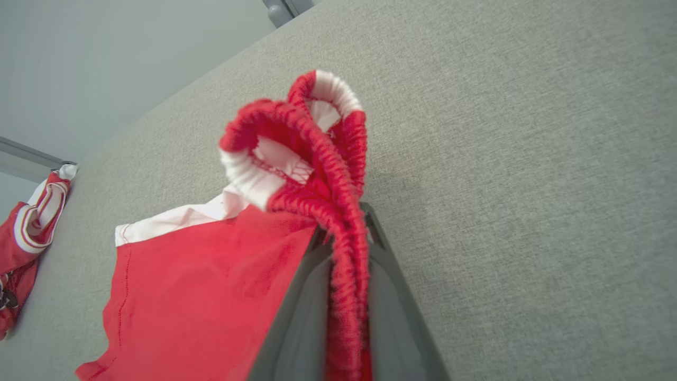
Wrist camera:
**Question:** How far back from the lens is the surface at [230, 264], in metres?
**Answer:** 0.201 metres

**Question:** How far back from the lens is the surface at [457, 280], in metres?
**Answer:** 0.144 metres

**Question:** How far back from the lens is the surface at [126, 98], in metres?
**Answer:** 0.758 metres

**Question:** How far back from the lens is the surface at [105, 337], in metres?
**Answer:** 0.251 metres

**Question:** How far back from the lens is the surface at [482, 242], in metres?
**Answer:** 0.144 metres

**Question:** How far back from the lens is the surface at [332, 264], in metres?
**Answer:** 0.076 metres

